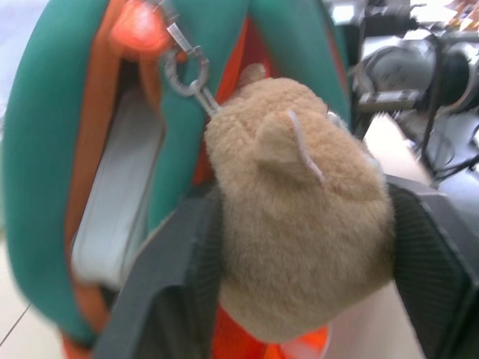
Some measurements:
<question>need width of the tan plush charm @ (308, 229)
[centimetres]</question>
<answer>4.1 centimetres</answer>
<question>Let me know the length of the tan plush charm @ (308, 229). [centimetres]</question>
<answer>7.0 centimetres</answer>
